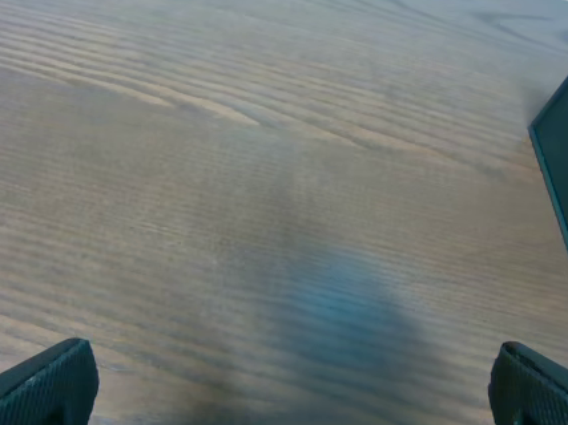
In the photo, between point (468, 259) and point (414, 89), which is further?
point (414, 89)

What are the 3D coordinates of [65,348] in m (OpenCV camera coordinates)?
(-0.044, 0.027, 0.087)

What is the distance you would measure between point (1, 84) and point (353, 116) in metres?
0.25

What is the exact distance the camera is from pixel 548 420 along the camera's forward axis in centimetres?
7.4

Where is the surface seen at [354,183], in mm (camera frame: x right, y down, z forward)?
(47, -19, 286)

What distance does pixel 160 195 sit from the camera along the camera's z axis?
258 millimetres

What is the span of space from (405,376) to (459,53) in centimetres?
32.2

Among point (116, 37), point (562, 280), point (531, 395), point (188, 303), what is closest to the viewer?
point (531, 395)

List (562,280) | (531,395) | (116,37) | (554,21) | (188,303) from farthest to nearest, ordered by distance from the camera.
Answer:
(554,21) → (116,37) → (562,280) → (188,303) → (531,395)

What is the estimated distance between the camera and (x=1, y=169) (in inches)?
10.01

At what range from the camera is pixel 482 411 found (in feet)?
0.68

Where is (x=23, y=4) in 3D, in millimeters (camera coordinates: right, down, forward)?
(-215, -171, 355)

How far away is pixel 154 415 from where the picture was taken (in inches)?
7.42

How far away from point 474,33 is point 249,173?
0.31 meters

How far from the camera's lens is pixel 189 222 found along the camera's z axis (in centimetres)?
25.0

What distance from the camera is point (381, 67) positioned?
37.4cm

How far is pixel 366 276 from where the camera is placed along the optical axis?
0.802 feet

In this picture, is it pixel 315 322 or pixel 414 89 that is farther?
pixel 414 89

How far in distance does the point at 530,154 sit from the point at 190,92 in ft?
0.86

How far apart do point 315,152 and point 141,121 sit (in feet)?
0.39

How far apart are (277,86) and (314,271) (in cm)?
16.3

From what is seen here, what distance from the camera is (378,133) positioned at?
0.32 meters

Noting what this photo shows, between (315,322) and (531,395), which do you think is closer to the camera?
(531,395)
